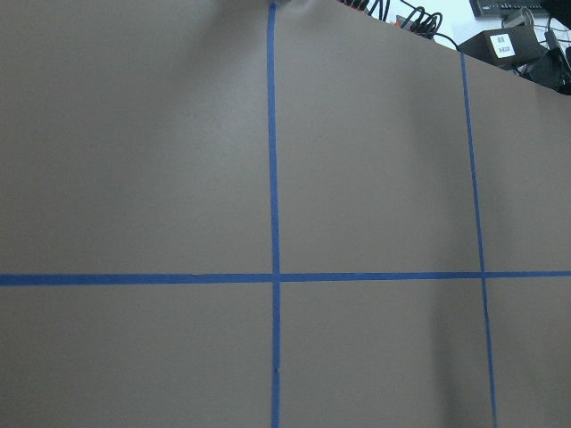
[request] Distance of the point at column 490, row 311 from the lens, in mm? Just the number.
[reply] 675
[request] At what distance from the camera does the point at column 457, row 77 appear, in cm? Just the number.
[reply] 72.8
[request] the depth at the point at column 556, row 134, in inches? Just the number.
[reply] 34.7
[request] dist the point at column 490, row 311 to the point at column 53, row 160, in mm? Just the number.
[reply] 654
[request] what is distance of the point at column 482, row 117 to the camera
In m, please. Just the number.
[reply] 0.748
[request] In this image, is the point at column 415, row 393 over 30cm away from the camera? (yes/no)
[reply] yes
